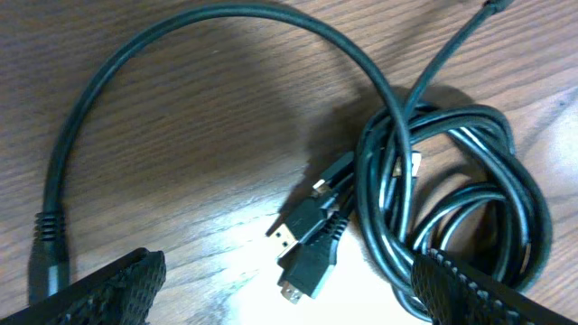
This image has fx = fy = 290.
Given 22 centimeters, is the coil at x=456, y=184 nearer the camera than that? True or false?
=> True.
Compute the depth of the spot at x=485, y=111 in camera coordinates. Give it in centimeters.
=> About 14.6 centimeters.
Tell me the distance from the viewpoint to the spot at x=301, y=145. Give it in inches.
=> About 5.9 inches.
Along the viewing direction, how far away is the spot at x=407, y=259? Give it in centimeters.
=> About 13.3 centimeters.
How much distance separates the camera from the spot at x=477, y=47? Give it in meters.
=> About 0.169 meters.
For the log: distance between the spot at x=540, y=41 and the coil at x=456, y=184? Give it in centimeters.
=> About 10.5 centimeters.
